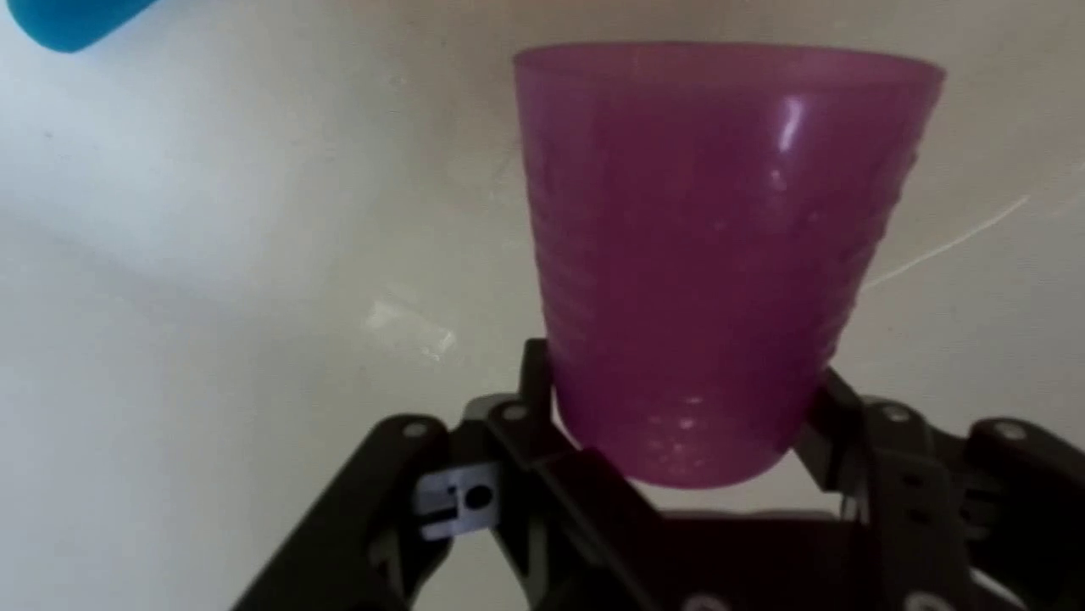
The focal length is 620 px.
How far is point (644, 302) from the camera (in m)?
0.104
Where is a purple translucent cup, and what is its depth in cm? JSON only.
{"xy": [721, 154], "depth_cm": 8.6}
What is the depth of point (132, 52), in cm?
18.7
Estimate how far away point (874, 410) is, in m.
0.123
